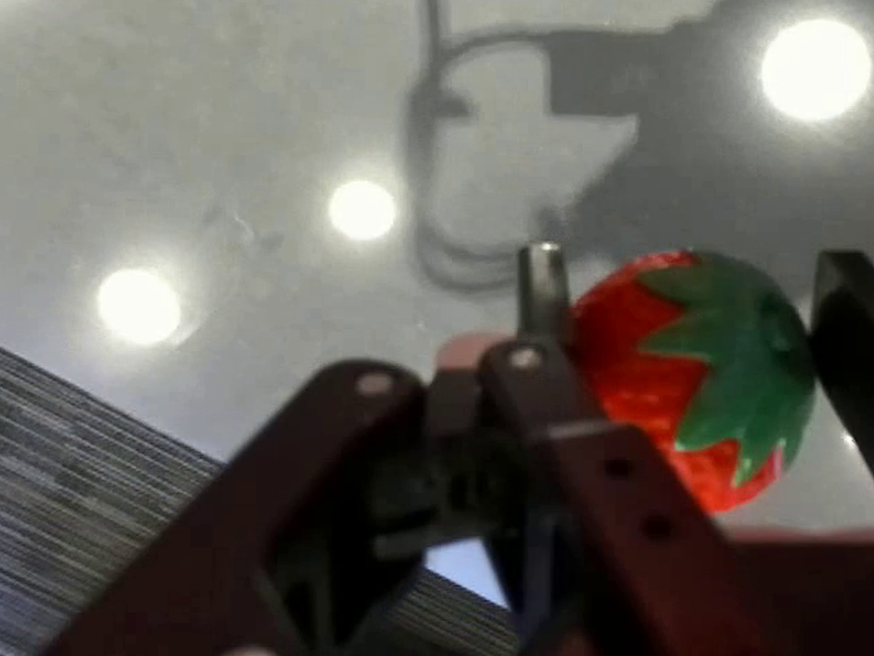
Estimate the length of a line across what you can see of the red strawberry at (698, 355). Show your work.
Actual span ~ 4.1 cm
Edge pixels: (613, 273), (797, 451)
Apparent span = sqrt((797 - 613)**2 + (451 - 273)**2) = 256 px
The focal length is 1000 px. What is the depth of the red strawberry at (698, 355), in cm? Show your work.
Distance = focal length * actual span / apparent span = 1000 * 4.1 / 256 = 16.0 cm
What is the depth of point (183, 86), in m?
0.38
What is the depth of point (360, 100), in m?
0.37
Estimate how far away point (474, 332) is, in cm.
41.4
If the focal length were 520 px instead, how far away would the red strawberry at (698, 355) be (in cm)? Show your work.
Distance = focal length * actual span / apparent span = 520 * 4.1 / 256 = 8.3 cm
